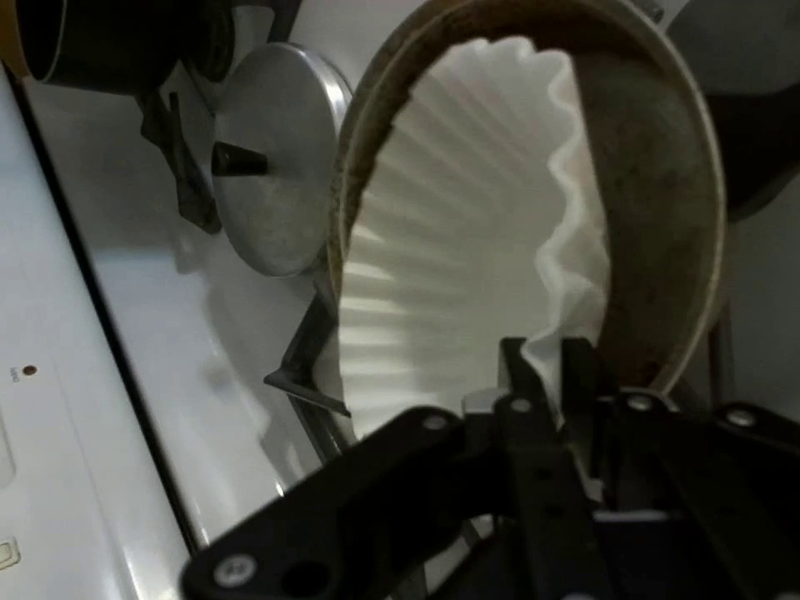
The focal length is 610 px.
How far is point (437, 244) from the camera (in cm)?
21.9
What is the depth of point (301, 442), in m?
0.468
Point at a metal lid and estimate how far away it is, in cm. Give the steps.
Position in the image: (287, 94)
Edges: (255, 269), (293, 45)
Span in pixels = √((293 - 255)² + (269 - 45)²) = 227 px
Real span ≈ 15.4 cm
Depth = focal length · real span / span in pixels = 610 · 15.4 / 227 = 41.4 cm
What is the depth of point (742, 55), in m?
0.219
